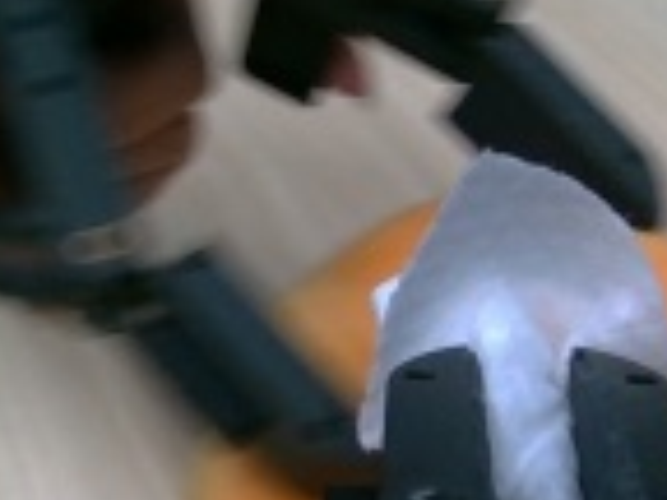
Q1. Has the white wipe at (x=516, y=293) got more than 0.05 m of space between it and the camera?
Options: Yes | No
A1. Yes

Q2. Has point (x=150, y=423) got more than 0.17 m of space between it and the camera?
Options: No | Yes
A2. Yes

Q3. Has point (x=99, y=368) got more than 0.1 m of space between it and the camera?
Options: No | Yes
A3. Yes

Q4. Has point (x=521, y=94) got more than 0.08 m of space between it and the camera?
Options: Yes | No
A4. Yes

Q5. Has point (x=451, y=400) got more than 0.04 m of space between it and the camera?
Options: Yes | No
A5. Yes

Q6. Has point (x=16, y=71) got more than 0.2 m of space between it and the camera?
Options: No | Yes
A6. No

